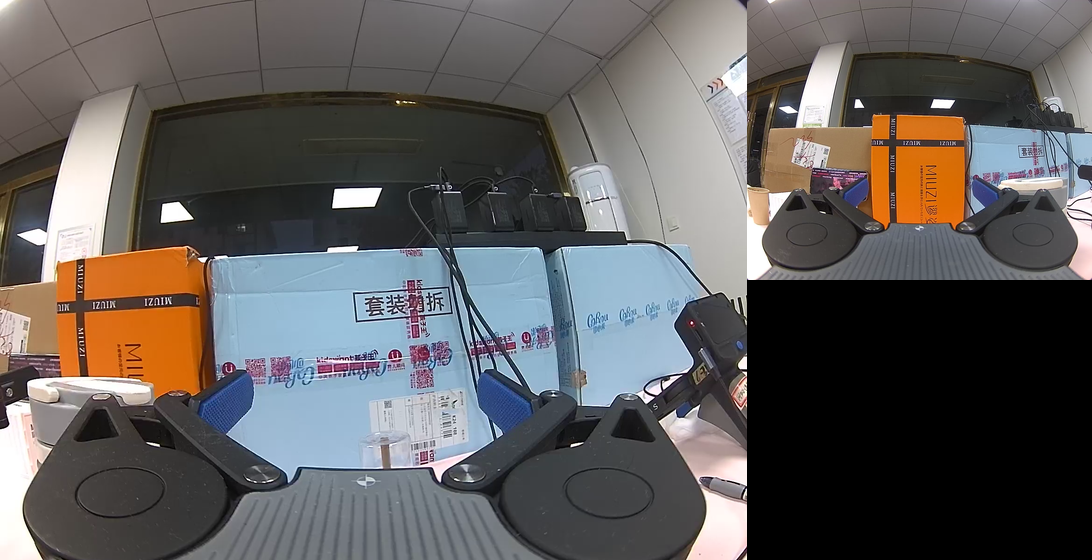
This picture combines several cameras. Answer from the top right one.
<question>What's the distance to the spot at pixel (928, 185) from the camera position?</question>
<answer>roughly 0.33 m</answer>
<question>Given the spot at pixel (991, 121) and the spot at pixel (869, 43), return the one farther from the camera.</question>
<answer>the spot at pixel (991, 121)</answer>
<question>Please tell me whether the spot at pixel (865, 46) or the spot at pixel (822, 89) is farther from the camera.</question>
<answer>the spot at pixel (865, 46)</answer>
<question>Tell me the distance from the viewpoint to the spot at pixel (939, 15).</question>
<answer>roughly 1.52 m</answer>
